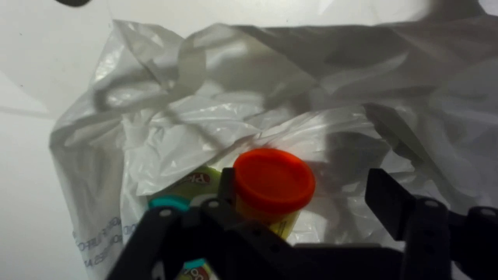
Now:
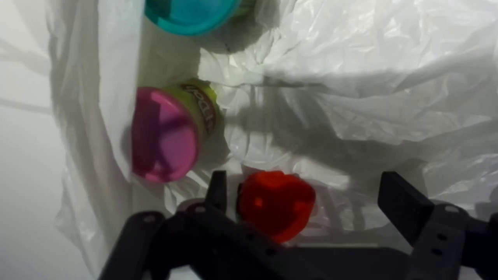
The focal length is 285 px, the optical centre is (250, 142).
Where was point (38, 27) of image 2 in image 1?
[66, 213]
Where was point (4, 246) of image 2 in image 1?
out of view
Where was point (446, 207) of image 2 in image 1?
on the gripper
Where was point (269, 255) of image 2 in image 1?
on the gripper
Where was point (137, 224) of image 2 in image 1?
on the gripper
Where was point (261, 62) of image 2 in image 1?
hidden
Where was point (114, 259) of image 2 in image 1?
on the gripper
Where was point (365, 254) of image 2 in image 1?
on the gripper
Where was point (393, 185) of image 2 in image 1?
on the gripper
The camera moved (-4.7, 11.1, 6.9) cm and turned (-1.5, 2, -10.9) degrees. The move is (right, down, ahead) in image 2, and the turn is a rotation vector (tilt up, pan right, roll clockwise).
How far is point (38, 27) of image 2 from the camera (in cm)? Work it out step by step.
Match in image 1: (66, 213)
Lens distortion: small
Corrected for the turn = (66, 213) rotated by (1.5, -2, 10.9) degrees = (43, 169)
Shift in y = 169 - 27 = 142 px
Pixels from centre = 169 - 142 = 27 px
Depth = (focal length * move down - pixels from centre * move ahead) / shift = (285 * 11.1 - 27 * 6.9) / 142 = (3163.5 - 186.3) / 142 = 2977.2 / 142 = 21.0 cm
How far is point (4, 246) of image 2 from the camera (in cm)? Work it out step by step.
Match in image 1: out of view, so can't triangulate
Depth by eye ~ 35.1 cm
